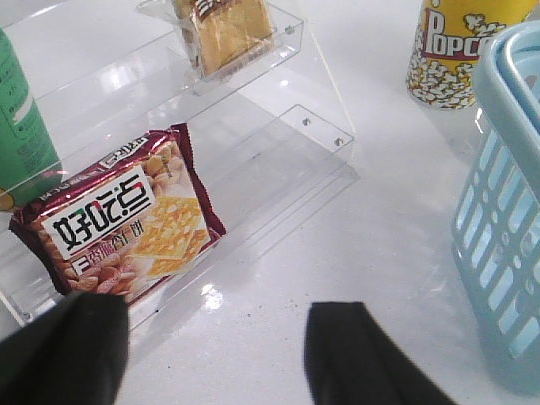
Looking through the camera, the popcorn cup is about 48.4cm away.
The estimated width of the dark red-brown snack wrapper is 13.6cm.
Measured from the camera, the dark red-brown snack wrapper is 36.3cm away.
